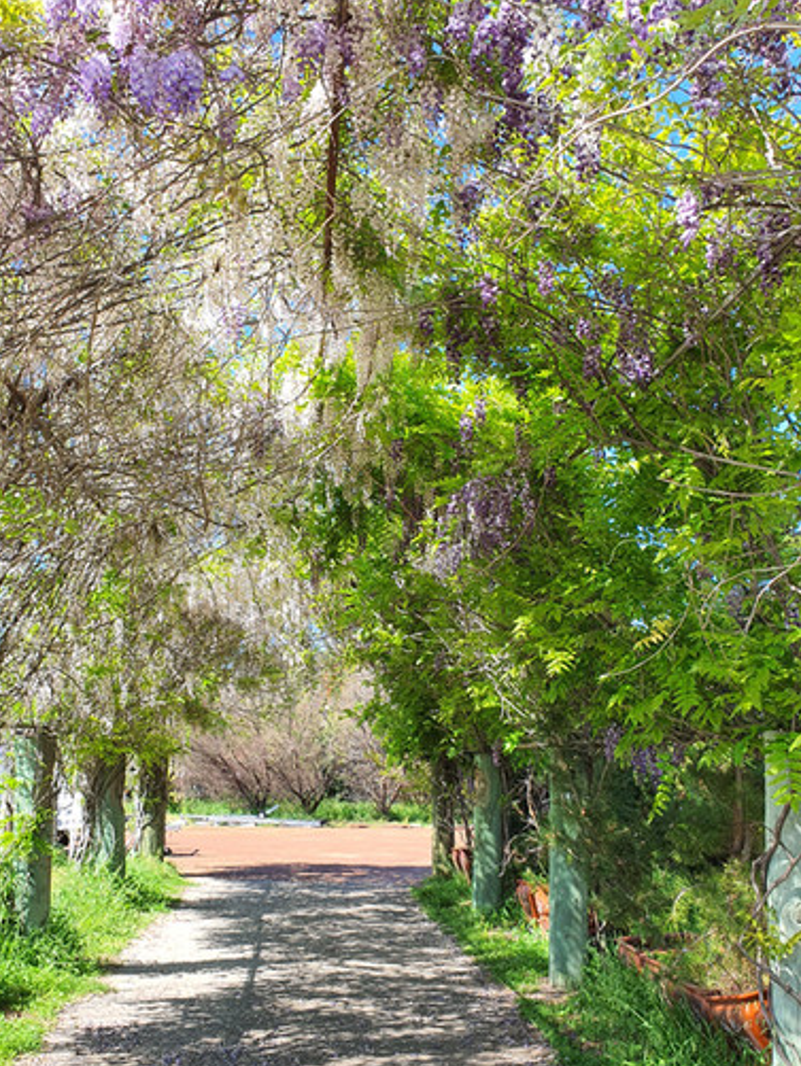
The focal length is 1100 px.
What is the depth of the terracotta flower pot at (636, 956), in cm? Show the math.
Edges: (619, 937), (657, 976)
Actual size: about 34.6 cm
Size in the image = sqrt((657 - 619)^2 + (976 - 937)^2) = 54 px
Depth = focal length * actual size / size in the image = 1100 * 34.6 / 54 = 704.8 cm
